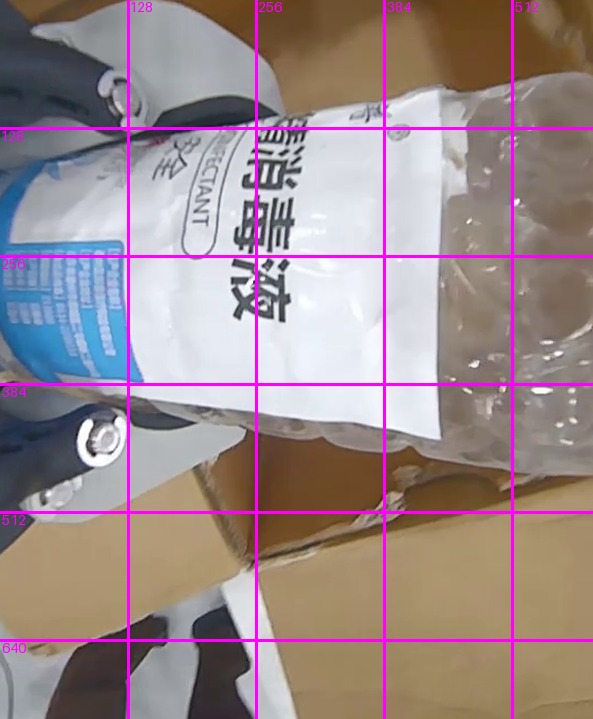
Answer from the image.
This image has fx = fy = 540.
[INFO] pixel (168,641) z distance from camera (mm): 1298
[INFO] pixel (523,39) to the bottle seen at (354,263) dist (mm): 258
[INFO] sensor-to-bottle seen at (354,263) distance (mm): 70
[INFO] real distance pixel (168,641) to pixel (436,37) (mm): 1355
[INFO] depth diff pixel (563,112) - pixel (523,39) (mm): -183
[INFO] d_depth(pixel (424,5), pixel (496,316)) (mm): 264
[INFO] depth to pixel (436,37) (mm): 341
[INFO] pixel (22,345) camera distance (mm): 92
